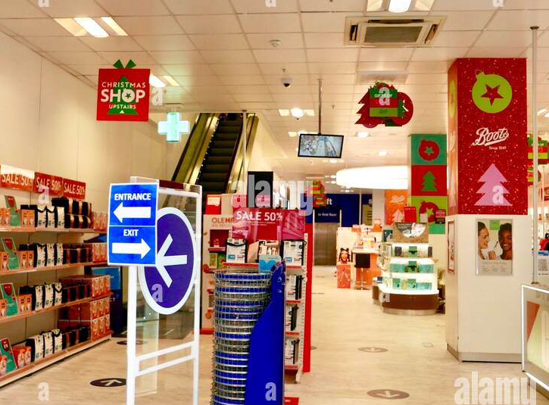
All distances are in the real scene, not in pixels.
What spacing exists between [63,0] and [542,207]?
15.8 meters

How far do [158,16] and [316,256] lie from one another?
26.8 metres

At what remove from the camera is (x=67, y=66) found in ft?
27.3

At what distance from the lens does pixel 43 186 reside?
24.0 feet

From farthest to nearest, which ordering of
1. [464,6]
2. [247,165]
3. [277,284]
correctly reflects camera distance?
[247,165], [464,6], [277,284]

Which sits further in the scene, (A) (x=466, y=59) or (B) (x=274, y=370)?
(A) (x=466, y=59)

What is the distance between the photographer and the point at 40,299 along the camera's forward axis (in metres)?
6.93

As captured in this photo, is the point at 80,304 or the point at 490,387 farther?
the point at 80,304

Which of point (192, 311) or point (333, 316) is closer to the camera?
point (192, 311)

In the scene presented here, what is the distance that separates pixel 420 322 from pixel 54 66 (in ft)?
25.2

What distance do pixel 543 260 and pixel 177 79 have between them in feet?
19.1

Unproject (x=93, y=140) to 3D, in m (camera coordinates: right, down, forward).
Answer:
(-2.92, -0.99, 9.48)

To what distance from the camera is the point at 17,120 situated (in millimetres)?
7130

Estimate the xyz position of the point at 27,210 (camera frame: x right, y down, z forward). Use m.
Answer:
(-2.84, 0.09, 6.70)

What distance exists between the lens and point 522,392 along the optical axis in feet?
20.1

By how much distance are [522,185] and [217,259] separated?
4369 millimetres

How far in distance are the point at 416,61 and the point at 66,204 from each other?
16.5 ft

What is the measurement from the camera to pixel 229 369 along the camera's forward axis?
365 cm

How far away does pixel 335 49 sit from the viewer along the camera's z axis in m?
7.53

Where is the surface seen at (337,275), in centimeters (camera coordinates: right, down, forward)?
(204, 240, 1891)

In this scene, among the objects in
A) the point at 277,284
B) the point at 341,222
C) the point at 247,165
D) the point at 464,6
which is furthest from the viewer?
the point at 341,222

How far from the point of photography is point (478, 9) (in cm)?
618

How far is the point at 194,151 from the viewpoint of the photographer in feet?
40.0
